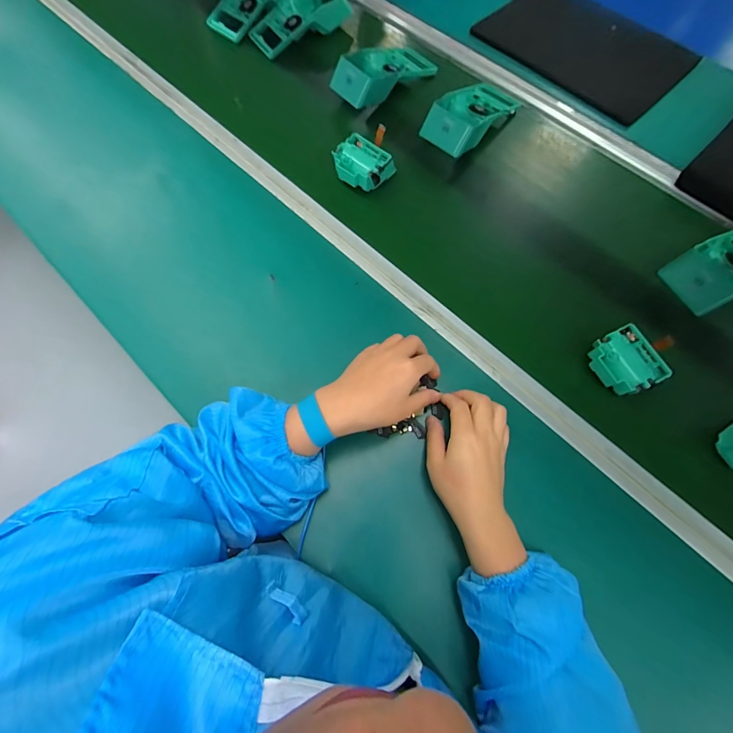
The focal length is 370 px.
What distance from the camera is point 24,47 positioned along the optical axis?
2.155 ft

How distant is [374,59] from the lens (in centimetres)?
62.2

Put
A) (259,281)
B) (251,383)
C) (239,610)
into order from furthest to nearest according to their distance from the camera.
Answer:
(259,281)
(251,383)
(239,610)

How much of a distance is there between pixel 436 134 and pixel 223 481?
0.56 meters

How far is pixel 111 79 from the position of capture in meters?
0.62

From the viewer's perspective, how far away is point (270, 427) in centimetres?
35.8

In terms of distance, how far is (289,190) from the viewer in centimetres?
55.0

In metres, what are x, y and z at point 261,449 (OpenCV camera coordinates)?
(-0.099, 0.078, 0.346)

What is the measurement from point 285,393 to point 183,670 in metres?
0.29

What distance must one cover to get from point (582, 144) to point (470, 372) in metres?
0.44

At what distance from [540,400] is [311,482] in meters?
0.29

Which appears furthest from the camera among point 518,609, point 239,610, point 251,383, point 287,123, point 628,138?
point 287,123

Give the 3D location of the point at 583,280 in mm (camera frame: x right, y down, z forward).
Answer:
(294, -117, 502)

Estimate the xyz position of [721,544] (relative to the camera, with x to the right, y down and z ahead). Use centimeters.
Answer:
(39.4, 19.8, 41.6)

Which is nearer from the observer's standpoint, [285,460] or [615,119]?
[285,460]

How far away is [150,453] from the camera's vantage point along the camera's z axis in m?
0.33

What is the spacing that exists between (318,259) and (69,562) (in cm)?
41.6

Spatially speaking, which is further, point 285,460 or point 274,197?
point 274,197

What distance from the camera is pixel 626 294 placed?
46.7cm

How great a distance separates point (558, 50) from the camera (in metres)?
0.64

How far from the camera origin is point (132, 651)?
0.576 ft

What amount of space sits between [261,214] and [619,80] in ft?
2.14

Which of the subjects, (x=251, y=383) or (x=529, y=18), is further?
(x=529, y=18)
